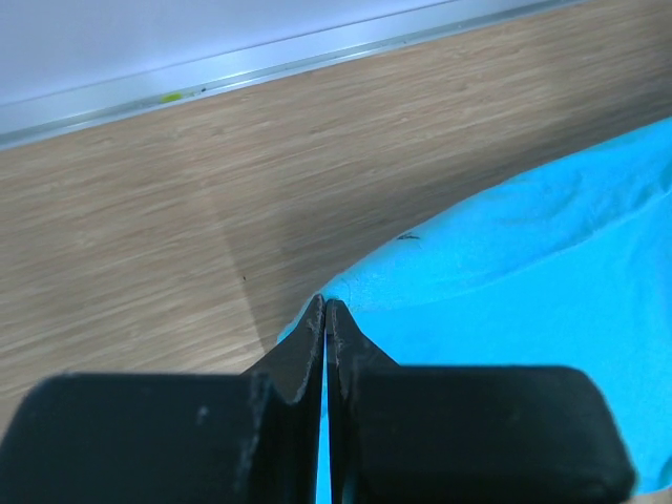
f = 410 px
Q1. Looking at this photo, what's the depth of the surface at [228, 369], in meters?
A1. 0.341 meters

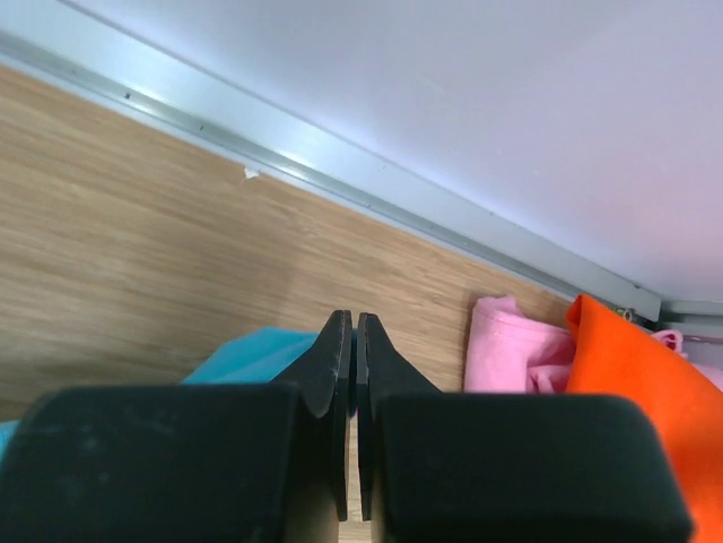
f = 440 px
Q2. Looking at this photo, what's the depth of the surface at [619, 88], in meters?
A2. 0.146 meters

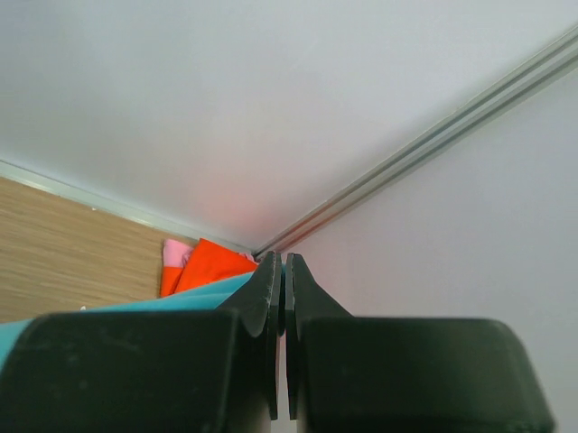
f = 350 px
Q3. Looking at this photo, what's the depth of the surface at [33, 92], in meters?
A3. 0.480 meters

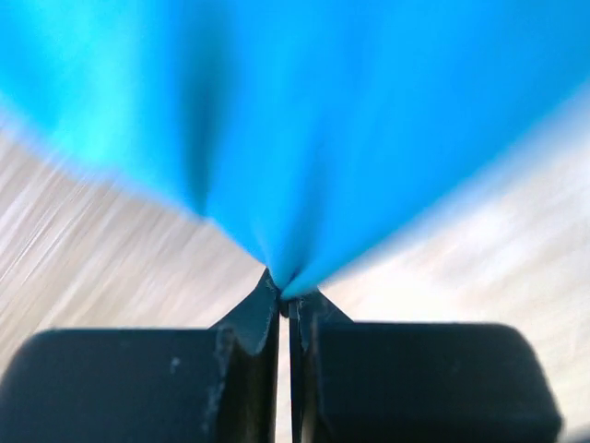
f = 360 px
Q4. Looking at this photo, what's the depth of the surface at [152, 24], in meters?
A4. 0.145 meters

